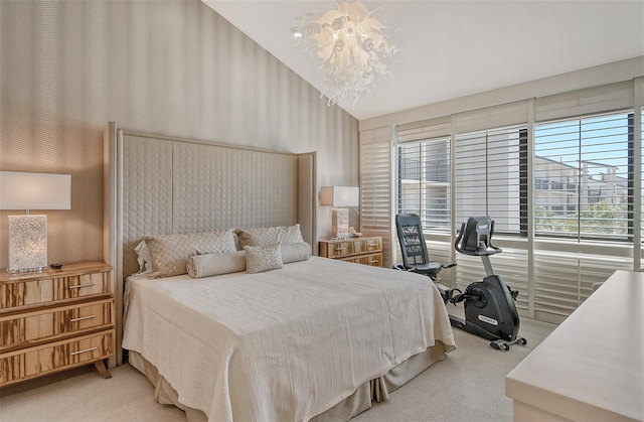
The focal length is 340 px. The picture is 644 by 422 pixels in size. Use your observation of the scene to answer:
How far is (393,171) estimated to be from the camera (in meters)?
5.17

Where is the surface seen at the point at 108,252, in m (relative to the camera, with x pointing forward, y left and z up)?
(2.88, 1.81, -0.35)

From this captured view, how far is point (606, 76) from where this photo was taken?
10.9ft

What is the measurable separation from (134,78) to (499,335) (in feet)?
14.0

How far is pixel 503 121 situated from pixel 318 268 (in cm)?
286

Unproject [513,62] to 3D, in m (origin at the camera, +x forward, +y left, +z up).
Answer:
(3.57, -2.01, 1.55)

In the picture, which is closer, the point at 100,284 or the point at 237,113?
the point at 100,284

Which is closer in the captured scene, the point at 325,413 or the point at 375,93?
the point at 325,413

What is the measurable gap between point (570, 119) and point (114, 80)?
4610mm

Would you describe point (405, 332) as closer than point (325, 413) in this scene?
No

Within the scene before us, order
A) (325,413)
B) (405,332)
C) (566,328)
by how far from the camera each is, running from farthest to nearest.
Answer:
(405,332)
(325,413)
(566,328)

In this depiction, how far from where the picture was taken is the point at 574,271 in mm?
3588

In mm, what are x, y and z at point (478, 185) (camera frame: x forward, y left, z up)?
(4293, -1975, 318)

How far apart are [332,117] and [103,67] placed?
9.71 ft

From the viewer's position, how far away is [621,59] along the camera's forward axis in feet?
10.6

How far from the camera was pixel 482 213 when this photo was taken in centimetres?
426

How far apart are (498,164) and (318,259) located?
8.09 ft

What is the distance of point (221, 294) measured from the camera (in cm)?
238

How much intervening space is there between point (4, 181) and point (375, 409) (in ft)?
9.75

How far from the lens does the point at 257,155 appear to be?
162 inches

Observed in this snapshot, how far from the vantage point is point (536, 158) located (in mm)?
3852

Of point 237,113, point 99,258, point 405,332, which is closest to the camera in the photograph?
point 405,332

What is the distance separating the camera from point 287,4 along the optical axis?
352cm
